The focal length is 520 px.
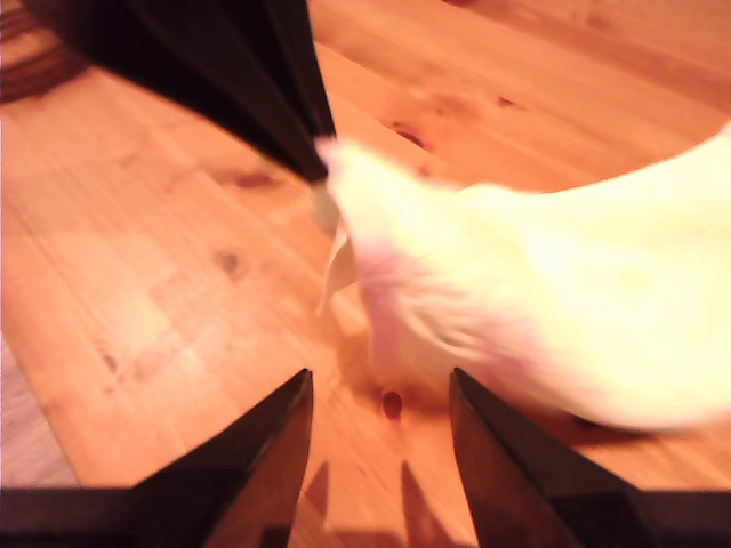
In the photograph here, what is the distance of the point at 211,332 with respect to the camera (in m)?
0.339

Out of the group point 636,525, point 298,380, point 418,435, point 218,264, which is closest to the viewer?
point 636,525

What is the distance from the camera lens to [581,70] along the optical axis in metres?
0.479

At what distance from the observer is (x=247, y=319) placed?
0.342 metres

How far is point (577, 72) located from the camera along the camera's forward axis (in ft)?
1.566

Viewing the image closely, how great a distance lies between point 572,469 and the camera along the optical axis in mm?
84

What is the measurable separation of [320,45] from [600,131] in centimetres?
30.1

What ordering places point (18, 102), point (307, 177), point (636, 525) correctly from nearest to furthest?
point (636, 525) < point (307, 177) < point (18, 102)

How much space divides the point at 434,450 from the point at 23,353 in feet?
0.904

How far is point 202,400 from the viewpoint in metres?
0.310

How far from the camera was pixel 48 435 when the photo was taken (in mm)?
307

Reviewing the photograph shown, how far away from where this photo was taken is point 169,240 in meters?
0.396

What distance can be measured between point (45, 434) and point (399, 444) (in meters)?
0.209

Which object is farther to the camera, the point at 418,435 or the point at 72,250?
the point at 72,250

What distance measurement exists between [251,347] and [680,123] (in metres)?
0.377

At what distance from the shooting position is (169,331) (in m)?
0.343

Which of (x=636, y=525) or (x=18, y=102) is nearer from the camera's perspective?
(x=636, y=525)

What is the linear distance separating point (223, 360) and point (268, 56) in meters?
0.215

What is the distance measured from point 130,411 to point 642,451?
0.285m

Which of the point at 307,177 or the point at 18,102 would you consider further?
the point at 18,102

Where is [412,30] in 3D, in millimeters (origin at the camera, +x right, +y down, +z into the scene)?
(43, -259, 553)

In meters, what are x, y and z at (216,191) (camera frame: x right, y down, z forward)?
(-0.127, -0.068, 0.425)

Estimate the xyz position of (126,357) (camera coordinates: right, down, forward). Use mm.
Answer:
(-157, 54, 334)
